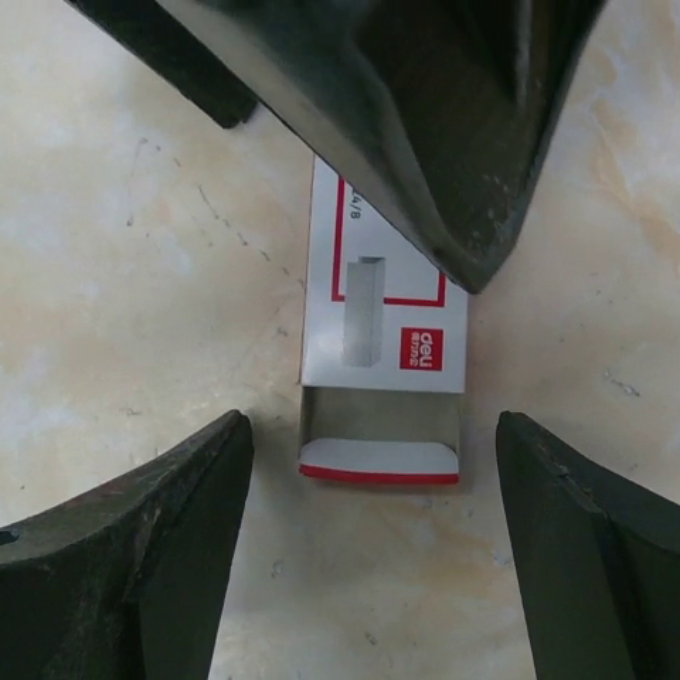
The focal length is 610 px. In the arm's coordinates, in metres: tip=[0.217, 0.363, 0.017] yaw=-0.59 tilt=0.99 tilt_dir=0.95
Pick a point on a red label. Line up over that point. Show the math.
Red label: pixel (420, 339)
Going straight down, the gripper lands at: (376, 428)
Offset right in the picture ≈ 0.010 m
Offset up in the picture ≈ 0.021 m
Picture right, in the arm's axes = (cos(yaw), sin(yaw)) = (cos(-0.59), sin(-0.59)) = (0.831, -0.556)
Picture up, in the arm's axes = (-sin(yaw), cos(yaw)) = (0.556, 0.831)
Move = offset right · picture right + offset up · picture up = 0.010 · (0.831, -0.556) + 0.021 · (0.556, 0.831) = (0.020, 0.012) m
Target = tip + move = (0.217, 0.363) + (0.020, 0.012) = (0.237, 0.375) m
Length of the move = √(0.020² + 0.012²) = 0.023 m
Lined up before moving (within 0.02 m)? 0.023 ≥ 0.02, so no
